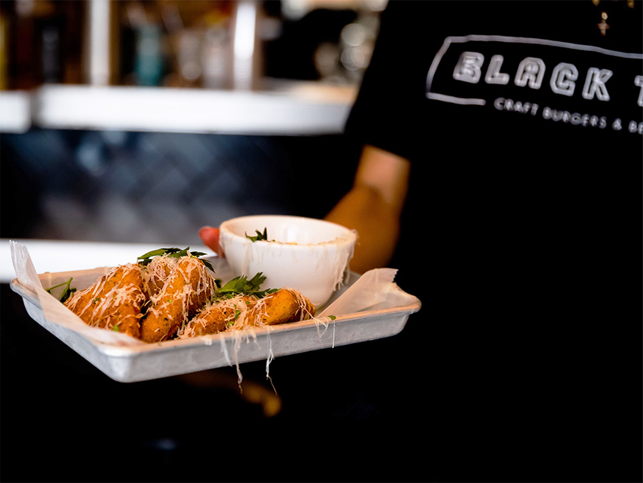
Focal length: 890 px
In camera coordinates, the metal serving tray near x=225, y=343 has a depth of 546 mm.
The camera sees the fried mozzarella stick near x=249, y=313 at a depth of 584 mm.
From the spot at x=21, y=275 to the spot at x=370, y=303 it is 243 mm.
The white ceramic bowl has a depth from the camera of 645 mm.
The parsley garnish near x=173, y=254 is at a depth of 632 mm.
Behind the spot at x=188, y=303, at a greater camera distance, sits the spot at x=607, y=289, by 295 mm.
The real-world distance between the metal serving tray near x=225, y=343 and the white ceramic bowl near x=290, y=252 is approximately 119 mm.
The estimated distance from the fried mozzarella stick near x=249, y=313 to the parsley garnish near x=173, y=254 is 84 mm.
